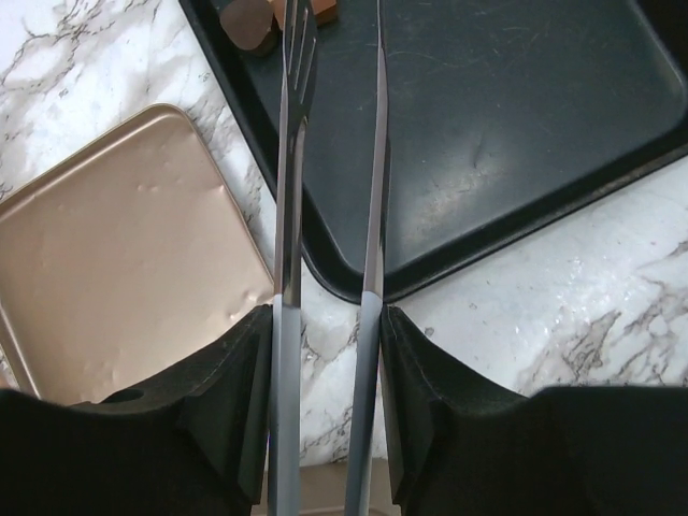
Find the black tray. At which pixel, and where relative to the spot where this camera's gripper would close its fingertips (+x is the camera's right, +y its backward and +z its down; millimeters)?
(516,141), offset (102, -88, -88)

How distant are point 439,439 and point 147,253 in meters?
0.256

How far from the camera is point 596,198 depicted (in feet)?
0.682

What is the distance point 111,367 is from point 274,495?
204mm

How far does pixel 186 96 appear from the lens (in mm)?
276

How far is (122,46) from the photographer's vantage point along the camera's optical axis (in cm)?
28.6

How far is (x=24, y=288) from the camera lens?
0.941ft

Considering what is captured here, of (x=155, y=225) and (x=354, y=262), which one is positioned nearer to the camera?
(x=354, y=262)

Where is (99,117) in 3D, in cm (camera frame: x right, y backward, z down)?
(-17.0, -28.6, -10.0)

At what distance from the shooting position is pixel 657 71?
0.227 meters

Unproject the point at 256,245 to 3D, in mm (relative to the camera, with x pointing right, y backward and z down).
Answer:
(-55, -255, -11)

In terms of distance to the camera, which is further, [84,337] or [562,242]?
[84,337]

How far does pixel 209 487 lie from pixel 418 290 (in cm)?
16.0

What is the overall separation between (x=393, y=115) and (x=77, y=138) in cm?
21.7

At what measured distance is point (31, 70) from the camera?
0.297m

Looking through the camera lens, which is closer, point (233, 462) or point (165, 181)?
point (233, 462)

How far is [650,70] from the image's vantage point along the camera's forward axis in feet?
0.747

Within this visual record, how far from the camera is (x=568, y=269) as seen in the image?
23.2cm
